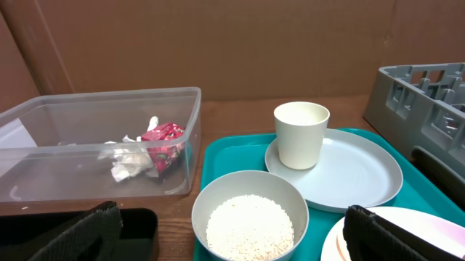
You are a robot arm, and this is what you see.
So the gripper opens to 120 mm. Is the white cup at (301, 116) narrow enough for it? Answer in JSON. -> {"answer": true}
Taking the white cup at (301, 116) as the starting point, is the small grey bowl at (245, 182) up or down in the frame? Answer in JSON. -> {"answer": "down"}
